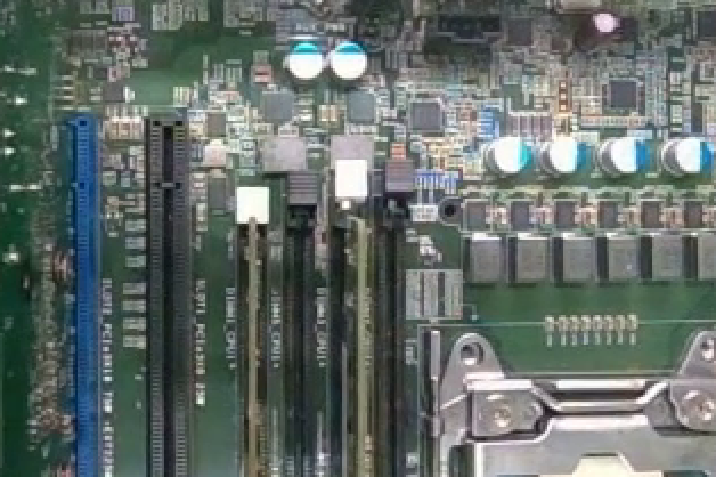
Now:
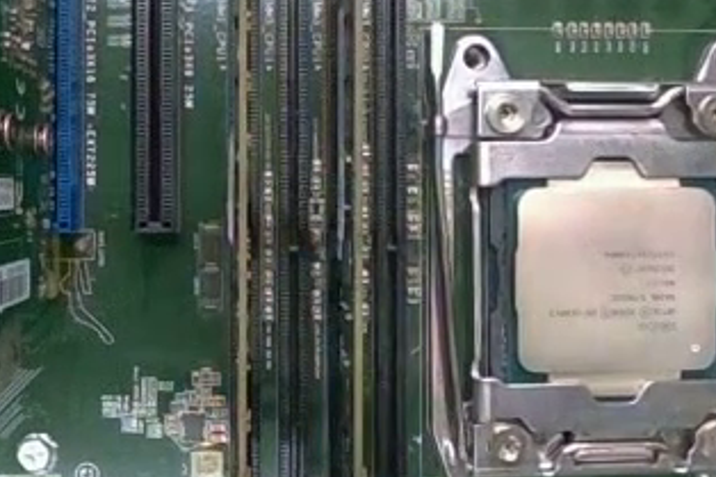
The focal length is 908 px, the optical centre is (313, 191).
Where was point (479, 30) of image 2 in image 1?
[475, 327]
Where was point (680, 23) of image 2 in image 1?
[665, 314]
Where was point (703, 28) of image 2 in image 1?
[686, 318]
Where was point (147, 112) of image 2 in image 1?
[161, 413]
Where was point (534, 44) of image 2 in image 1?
[527, 338]
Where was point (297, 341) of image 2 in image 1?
out of view
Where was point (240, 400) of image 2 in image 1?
out of view
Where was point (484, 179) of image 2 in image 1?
out of view
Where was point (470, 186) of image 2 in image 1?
out of view
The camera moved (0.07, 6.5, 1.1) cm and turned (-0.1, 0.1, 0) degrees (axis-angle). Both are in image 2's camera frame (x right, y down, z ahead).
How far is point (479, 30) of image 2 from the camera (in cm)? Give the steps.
Match in image 1: (475, 327)
Lens distortion: small
Corrected for the turn = (475, 327) rotated by (0.1, -0.1, 0) degrees = (473, 325)
Shift in y = 325 - 30 = 295 px
Pixels from centre = 325 - 191 = 134 px
Depth = (focal length * move down - pixels from centre * move ahead) / shift = (908 * 6.5 - 134 * 1.1) / 295 = (5902 - 147.4) / 295 = 5754.6 / 295 = 19.5 cm
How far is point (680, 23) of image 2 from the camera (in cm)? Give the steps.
Match in image 1: (665, 314)
Lens distortion: small
Corrected for the turn = (665, 314) rotated by (0.1, -0.1, 0) degrees = (663, 312)
Shift in y = 312 - 23 = 289 px
Pixels from centre = 312 - 191 = 121 px
Depth = (focal length * move down - pixels from centre * move ahead) / shift = (908 * 6.5 - 121 * 1.1) / 289 = (5902 - 133.1) / 289 = 5768.9 / 289 = 20.0 cm
